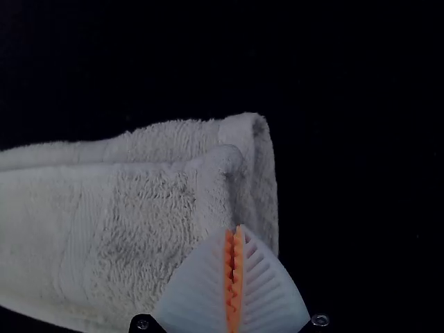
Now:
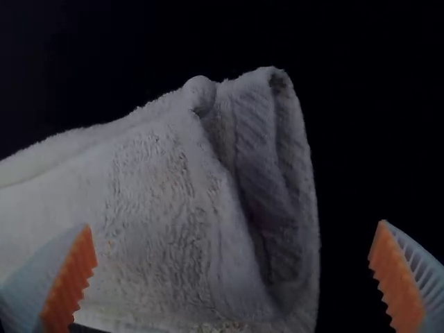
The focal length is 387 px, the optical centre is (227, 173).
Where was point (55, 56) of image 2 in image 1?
[34, 66]
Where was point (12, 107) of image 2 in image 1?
out of view
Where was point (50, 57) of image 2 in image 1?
[29, 66]
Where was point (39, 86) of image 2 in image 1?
[15, 93]
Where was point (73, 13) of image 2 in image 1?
[55, 25]
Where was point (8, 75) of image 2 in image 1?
out of view
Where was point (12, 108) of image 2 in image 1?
out of view
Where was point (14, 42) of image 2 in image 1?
out of view
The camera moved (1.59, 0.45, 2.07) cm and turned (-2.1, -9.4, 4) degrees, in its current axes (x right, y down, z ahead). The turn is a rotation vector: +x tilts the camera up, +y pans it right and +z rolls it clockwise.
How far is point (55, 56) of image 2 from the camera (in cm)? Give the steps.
Same point in image 1: (34, 66)
Lens distortion: too large to triangulate
Estimated depth ≈ 24.8 cm
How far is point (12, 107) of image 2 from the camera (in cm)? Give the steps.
Same point in image 1: out of view, so can't triangulate
Estimated depth ≈ 28.4 cm
